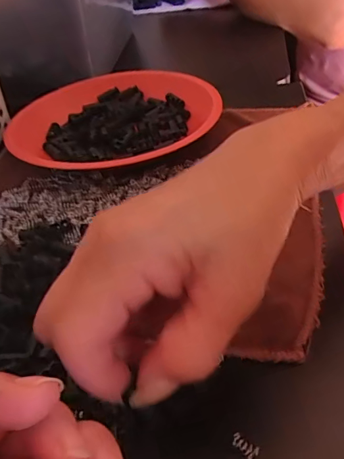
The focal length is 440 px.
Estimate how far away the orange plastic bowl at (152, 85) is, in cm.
42.3
